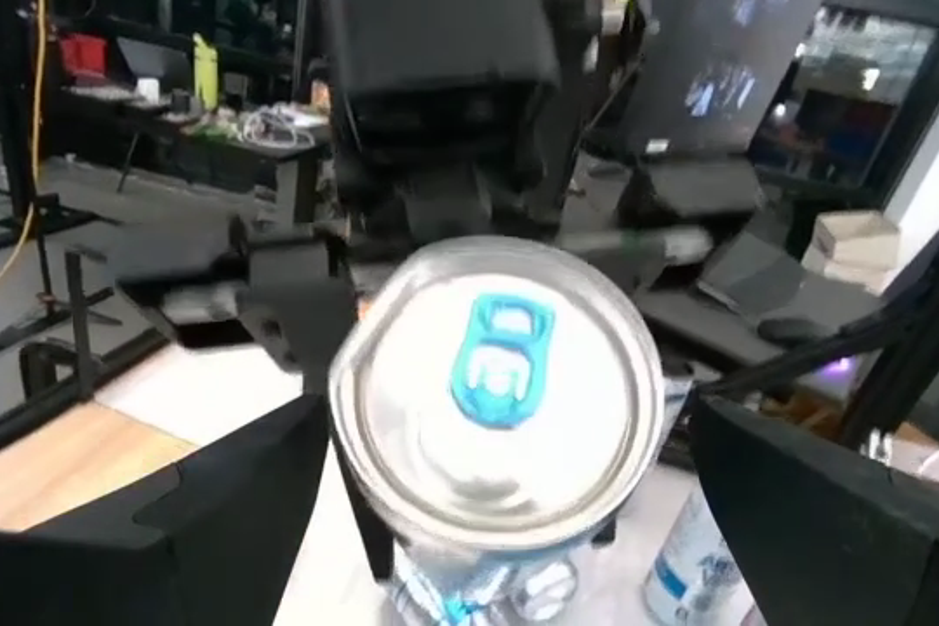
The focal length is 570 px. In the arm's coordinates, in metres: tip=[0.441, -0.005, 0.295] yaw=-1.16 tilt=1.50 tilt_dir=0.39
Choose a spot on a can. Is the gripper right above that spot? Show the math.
Can: at (501, 437)
Going straight down, the gripper lands at: (505, 417)
Error right in the image ~ -0.004 m
Error up in the image ~ -0.015 m
Image right, in the arm's axes = (cos(yaw), sin(yaw)) = (cos(-1.16), sin(-1.16)) = (0.399, -0.917)
Image up, in the arm's axes = (-sin(yaw), cos(yaw)) = (0.917, 0.399)
Move = error right * image right + error up * image up = -0.004 * (0.399, -0.917) + (-0.015) * (0.917, 0.399) = (-0.015, -0.002) m
Goal = tip + move = (0.441, -0.005) + (-0.015, -0.002) = (0.426, -0.007) m
Distance to move = sqrt((-0.015)**2 + (-0.002)**2) = 0.015 m
Lined up (within 0.02 m)? 0.015 < 0.02, so yes
